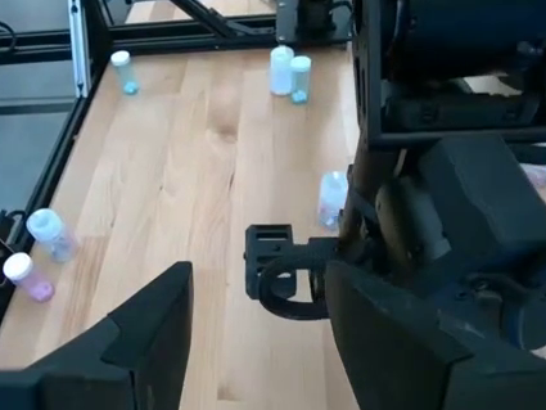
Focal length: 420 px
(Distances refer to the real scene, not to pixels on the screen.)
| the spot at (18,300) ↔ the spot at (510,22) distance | 479 mm |
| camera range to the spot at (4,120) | 1948 mm |
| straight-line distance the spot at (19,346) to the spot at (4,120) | 1992 mm |
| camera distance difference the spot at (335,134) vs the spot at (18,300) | 139 mm |
